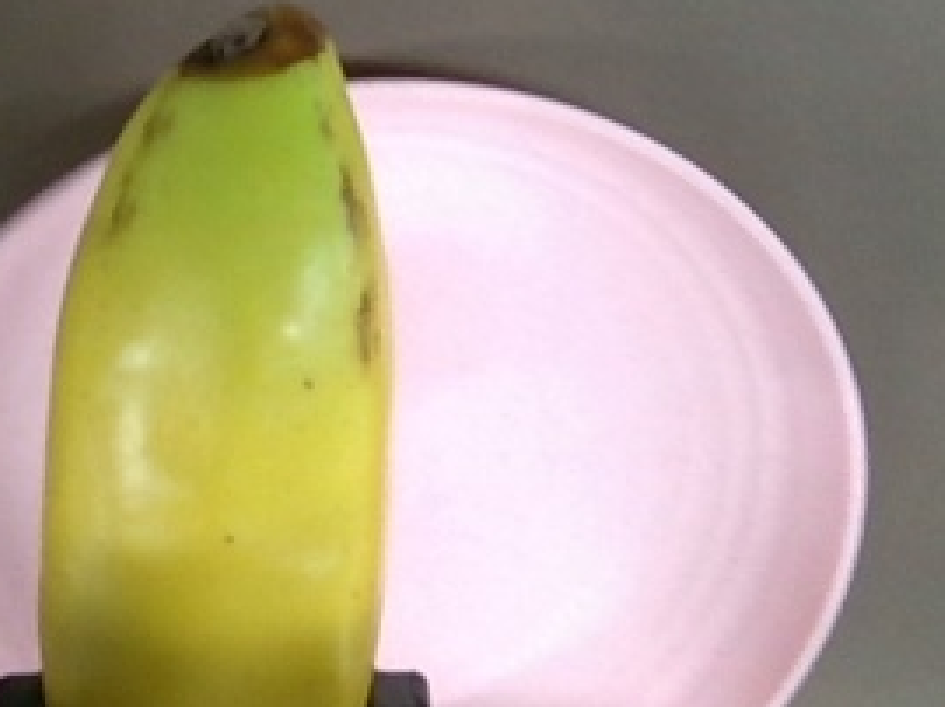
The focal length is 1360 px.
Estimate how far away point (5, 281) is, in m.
0.24
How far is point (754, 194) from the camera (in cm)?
27.0
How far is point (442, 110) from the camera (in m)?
0.24
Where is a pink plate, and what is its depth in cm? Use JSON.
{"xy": [628, 435], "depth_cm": 28.2}
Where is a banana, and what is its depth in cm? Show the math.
Pixel: (225, 330)
Edges: (43, 538), (378, 551)
Size in the image = √((378 - 43)² + (551 - 538)²) = 335 px
True size ≈ 3.4 cm
Depth = focal length · true size / size in the image = 1360 · 3.4 / 335 = 13.8 cm
